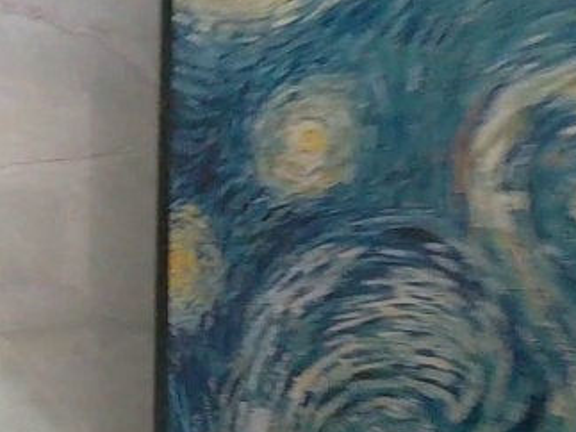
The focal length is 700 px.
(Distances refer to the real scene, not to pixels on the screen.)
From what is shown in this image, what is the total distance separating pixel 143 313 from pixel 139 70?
0.221ft

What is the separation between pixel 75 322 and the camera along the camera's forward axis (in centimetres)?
18.6

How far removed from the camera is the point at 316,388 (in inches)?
4.77

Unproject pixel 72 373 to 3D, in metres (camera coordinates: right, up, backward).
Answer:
(-0.059, -0.043, -0.185)

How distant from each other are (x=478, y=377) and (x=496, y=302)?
12 millimetres

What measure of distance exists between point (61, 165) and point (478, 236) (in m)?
0.12

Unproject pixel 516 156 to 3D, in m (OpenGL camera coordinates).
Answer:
(0.035, 0.009, -0.111)

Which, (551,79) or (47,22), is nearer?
(551,79)

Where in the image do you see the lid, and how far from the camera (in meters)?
(452, 272), 0.114 meters

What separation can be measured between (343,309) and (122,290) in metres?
0.09

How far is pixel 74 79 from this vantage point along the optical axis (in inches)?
7.38

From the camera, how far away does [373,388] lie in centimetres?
11.7

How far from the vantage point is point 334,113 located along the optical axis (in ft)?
0.40

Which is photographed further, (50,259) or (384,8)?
(50,259)

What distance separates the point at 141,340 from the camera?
0.632 ft

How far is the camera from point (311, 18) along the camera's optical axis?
0.12 metres

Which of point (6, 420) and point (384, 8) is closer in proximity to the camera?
point (384, 8)

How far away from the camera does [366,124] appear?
0.394 feet
